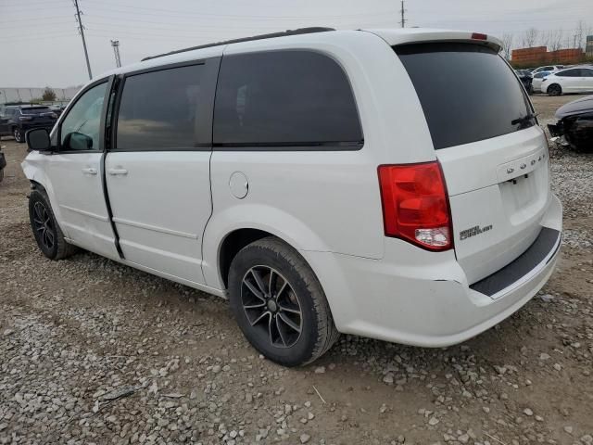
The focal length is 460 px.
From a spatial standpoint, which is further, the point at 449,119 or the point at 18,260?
the point at 18,260

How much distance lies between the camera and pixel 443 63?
2.36m

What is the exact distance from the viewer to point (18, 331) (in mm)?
3473

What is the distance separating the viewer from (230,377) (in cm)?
276

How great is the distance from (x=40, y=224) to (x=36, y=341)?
7.02ft

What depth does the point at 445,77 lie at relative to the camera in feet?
7.61

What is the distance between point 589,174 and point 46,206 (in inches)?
282

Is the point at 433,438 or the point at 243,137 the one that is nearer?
the point at 433,438

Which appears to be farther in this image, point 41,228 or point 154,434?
point 41,228

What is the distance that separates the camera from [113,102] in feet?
11.8

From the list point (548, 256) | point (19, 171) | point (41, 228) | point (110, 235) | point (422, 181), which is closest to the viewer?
point (422, 181)

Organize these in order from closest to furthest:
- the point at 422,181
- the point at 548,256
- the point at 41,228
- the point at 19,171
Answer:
the point at 422,181 < the point at 548,256 < the point at 41,228 < the point at 19,171

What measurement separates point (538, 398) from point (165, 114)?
9.19 ft

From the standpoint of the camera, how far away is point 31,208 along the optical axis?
16.7ft

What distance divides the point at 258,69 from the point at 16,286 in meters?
3.34

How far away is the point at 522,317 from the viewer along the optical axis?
3107mm

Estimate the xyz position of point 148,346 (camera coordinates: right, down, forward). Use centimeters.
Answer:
(-101, 85, 318)

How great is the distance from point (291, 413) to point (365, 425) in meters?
0.39

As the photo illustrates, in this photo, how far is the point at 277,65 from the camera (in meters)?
2.54

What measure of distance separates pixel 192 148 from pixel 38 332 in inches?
73.5

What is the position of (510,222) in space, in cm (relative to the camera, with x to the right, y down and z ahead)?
(110, 0, 239)

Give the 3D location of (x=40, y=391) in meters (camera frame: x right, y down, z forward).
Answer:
(-1.51, 1.00, 2.74)

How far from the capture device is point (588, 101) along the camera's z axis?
25.8ft
